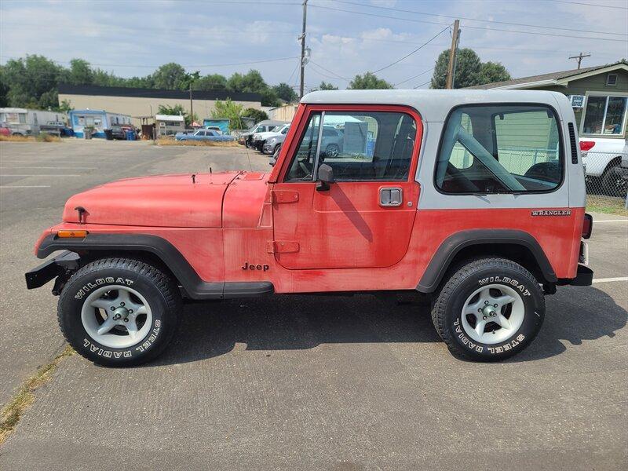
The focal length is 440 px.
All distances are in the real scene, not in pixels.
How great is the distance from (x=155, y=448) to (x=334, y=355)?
1508 mm

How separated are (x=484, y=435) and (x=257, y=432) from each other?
1369 mm

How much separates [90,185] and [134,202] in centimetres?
1092

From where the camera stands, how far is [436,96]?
10.7 ft

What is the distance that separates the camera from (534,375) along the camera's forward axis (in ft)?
10.8

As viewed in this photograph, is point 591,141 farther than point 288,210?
Yes

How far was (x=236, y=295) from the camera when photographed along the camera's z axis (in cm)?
328

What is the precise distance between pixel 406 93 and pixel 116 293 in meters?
2.68

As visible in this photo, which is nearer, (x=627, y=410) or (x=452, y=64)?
(x=627, y=410)

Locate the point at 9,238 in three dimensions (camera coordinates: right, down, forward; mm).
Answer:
(-4811, 43, 6938)

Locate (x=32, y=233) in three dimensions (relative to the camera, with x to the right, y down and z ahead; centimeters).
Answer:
(-463, -3, 723)

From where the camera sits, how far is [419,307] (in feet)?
15.0

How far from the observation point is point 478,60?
77.1 m

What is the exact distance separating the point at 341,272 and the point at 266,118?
6706 cm

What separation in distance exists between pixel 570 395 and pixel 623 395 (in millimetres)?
374

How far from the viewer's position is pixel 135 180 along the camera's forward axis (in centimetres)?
398

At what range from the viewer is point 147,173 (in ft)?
54.4

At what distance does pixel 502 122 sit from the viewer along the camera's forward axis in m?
3.40

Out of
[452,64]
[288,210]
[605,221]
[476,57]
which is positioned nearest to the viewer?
[288,210]

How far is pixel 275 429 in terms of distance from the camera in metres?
2.68

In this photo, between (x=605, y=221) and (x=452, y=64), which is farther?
(x=452, y=64)

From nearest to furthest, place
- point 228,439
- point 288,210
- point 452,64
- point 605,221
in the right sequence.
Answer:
point 228,439
point 288,210
point 605,221
point 452,64

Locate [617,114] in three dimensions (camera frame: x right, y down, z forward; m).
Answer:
(11.29, -4.51, 16.36)
